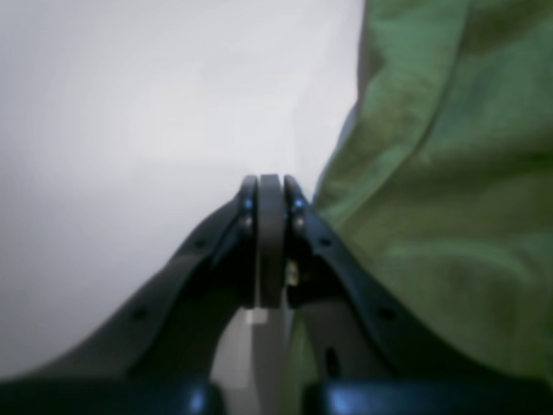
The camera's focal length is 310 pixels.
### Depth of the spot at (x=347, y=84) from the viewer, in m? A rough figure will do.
The camera is 0.15 m from the spot at (x=347, y=84).

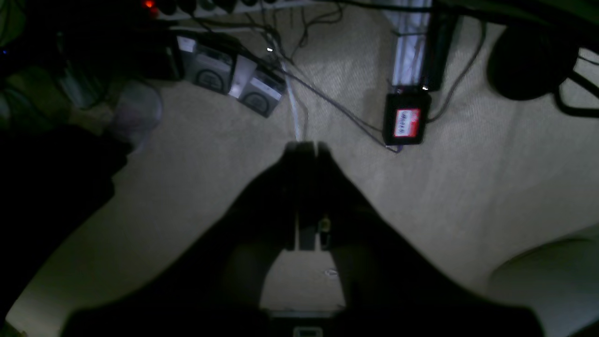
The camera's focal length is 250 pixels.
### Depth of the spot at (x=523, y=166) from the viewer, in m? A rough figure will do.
The camera is 0.36 m from the spot at (x=523, y=166).

